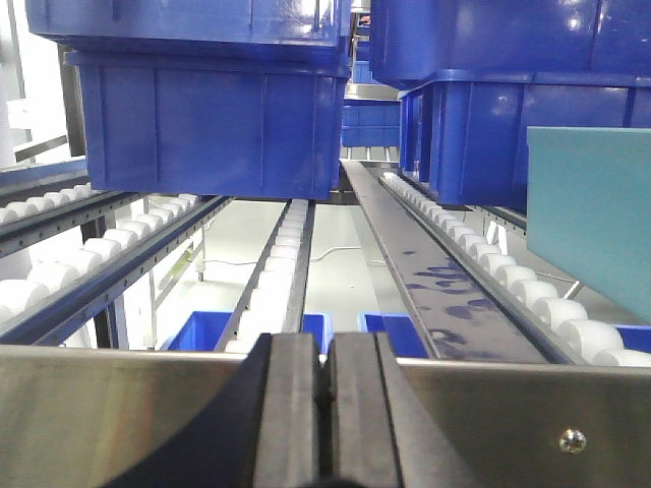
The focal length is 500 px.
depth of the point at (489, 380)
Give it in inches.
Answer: 6.2 in or so.
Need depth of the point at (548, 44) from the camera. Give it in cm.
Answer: Around 68.2 cm.
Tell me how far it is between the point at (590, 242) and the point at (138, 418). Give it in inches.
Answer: About 13.3 in.
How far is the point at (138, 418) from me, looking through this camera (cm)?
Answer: 15.8 cm or so.
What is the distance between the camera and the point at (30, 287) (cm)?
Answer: I'd say 32.1 cm.
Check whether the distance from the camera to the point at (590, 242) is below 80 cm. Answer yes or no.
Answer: Yes
